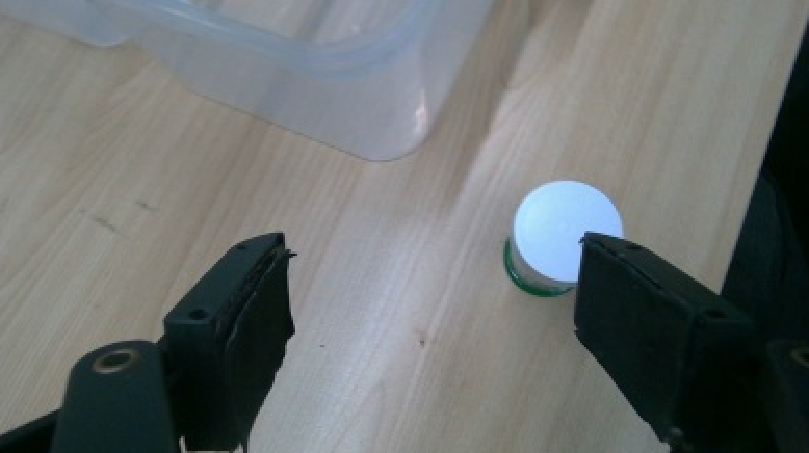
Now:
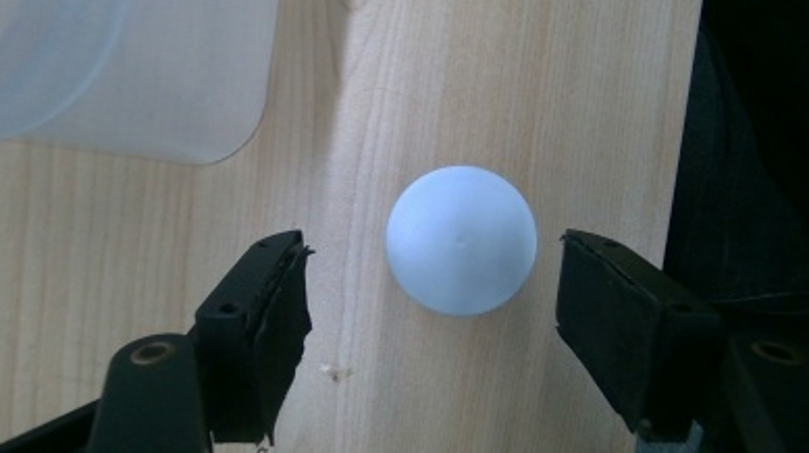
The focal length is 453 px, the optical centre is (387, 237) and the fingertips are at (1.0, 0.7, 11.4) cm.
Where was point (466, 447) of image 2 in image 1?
[514, 431]
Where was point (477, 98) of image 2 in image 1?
[589, 154]
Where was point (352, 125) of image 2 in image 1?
[489, 160]
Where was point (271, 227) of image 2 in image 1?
[407, 217]
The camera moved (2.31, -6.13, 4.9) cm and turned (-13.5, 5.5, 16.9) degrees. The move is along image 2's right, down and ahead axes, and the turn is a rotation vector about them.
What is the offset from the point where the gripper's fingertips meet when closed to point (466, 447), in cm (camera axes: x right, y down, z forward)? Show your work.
Match in image 1: (514, 431)
Lens distortion: small
Without the rotation = (514, 431) rotated by (13.5, -5.5, -16.9) degrees = (494, 278)
Disparity in y = 278 - 447 = -169 px
Pixels from centre = 278 - 237 = 41 px
Depth = (focal length × move down - pixels from centre × move ahead) / disparity = (453 × (-6.13) - 41 × 4.9) / (-169) = (-2776.89 - 200.9) / (-169) = -2977.79 / (-169) = 17.6 cm
Right of the camera = (x - centre x) × depth / focal length = (466 - 387) × 17.6 / 453 = 3.1 cm
Down from the camera = (y - centre y) × depth / focal length = (447 - 237) × 17.6 / 453 = 8.2 cm
Offset = (right, down, depth) - fingertips = (3.1, 8.2, 17.6) - (1.0, 0.7, 11.4) = (2.1, 7.5, 6.2) cm
Is that point where the fingertips would close? no
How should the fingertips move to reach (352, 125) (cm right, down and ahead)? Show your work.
Match in image 1: (489, 160)
Lens distortion: small
Without the rotation = (489, 160) rotated by (13.5, -5.5, -16.9) degrees = (406, 24)
Disparity in y = 24 - 125 = -101 px
Pixels from centre = 24 - 237 = -213 px
Depth = (focal length × move down - pixels from centre × move ahead) / disparity = (453 × (-6.13) - (-213) × 4.9) / (-101) = (-2776.89 - (-1043.7)) / (-101) = -1733.19 / (-101) = 17.2 cm
Right of the camera = (x - centre x) × depth / focal length = (352 - 387) × 17.2 / 453 = -1.3 cm
Down from the camera = (y - centre y) × depth / focal length = (125 - 237) × 17.2 / 453 = -4.3 cm
Offset = (right, down, depth) - fingertips = (-1.3, -4.3, 17.2) - (1.0, 0.7, 11.4) = (-2.3, -5.0, 5.8) cm
Is that point where the fingertips would close? no
